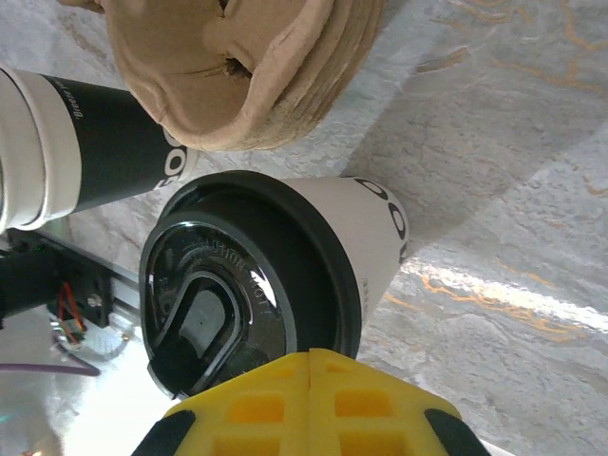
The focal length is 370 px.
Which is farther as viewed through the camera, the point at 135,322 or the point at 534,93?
the point at 135,322

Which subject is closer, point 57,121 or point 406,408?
point 406,408

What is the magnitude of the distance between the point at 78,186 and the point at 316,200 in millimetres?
146

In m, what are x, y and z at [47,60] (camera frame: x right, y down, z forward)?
(-0.242, -0.158, 0.346)

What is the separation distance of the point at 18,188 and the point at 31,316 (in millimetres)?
446

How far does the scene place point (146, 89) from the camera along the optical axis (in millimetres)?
163

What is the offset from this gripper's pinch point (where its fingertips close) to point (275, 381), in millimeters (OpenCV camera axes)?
(-7, -5, -19)

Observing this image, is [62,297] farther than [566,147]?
Yes

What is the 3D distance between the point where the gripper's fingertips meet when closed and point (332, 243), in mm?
35

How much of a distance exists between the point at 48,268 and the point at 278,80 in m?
0.40

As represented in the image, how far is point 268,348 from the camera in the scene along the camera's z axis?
10.9cm

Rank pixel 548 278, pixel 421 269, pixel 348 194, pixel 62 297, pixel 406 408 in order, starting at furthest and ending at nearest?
pixel 62 297 → pixel 421 269 → pixel 548 278 → pixel 348 194 → pixel 406 408

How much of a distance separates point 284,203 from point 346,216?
0.089ft

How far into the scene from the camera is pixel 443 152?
187 millimetres

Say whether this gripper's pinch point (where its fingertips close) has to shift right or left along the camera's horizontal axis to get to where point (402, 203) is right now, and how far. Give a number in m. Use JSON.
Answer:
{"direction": "right", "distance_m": 0.052}

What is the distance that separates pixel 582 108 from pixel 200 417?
0.18 m

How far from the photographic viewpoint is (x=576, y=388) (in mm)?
181

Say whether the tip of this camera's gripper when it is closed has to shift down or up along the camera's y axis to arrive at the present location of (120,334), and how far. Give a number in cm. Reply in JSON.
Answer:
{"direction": "down", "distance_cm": 7.9}

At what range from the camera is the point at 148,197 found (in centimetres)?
31.5

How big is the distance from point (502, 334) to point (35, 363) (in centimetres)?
62.2

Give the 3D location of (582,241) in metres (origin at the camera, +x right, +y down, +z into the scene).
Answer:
(0.125, 0.006, 0.165)

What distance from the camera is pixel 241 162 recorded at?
0.26m

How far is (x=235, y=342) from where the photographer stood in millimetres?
115

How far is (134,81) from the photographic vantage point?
16.6 cm

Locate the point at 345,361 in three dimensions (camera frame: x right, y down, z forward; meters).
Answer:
(0.009, 0.030, 0.082)

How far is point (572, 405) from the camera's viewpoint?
18.3 centimetres

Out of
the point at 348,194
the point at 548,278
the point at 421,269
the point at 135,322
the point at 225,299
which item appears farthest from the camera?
the point at 135,322
